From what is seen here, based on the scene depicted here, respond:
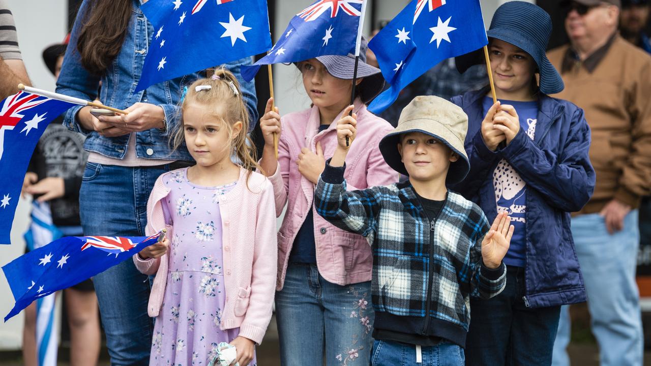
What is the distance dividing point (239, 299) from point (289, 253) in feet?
1.94

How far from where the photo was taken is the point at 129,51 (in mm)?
6359

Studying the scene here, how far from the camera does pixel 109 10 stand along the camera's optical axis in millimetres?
6309

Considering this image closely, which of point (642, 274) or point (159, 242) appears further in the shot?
point (642, 274)

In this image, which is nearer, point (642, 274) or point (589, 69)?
point (589, 69)

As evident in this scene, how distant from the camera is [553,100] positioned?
22.2 ft

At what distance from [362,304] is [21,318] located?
18.0ft

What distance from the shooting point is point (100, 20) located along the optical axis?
629 centimetres

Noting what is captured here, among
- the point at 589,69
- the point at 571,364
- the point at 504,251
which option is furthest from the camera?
the point at 571,364

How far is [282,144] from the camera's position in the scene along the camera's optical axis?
694cm

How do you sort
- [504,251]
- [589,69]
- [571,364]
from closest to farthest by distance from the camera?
1. [504,251]
2. [589,69]
3. [571,364]

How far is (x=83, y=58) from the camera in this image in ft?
20.8

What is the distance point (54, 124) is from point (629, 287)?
3.56m

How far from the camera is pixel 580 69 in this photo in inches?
390

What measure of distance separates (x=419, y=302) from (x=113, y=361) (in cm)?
126

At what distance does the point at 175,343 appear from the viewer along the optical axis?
6.10 meters

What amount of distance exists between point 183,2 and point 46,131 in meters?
3.55

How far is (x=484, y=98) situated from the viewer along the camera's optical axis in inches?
274

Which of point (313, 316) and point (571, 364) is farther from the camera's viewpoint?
point (571, 364)

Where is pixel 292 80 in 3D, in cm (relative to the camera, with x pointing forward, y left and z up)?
(1231, 25, 77)

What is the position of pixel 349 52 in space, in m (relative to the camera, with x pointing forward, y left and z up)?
(6.72, -0.10, 0.54)

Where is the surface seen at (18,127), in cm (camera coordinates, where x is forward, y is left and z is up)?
(620, 117, 21)

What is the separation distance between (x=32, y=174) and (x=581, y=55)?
3397 millimetres
